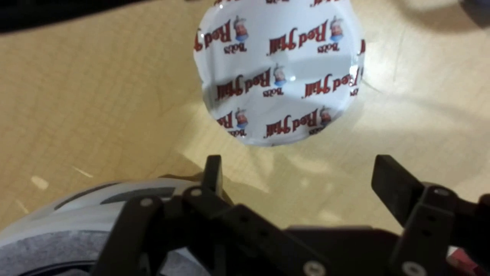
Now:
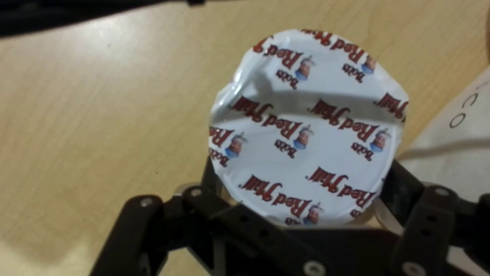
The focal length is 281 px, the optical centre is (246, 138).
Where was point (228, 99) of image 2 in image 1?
moved
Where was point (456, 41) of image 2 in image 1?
out of view
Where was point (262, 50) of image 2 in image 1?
moved
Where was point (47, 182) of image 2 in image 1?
out of view
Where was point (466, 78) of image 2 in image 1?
out of view
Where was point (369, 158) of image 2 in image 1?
moved
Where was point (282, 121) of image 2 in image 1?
moved
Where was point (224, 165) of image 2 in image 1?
moved
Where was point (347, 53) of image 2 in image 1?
out of view
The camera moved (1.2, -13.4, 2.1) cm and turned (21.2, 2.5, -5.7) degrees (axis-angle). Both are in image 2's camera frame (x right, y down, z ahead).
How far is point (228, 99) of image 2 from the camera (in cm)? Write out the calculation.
Match in image 1: it moved, so can't triangulate
Depth ≈ 12.4 cm
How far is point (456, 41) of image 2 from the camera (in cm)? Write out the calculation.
Match in image 1: out of view, so can't triangulate
Depth ≈ 22.6 cm
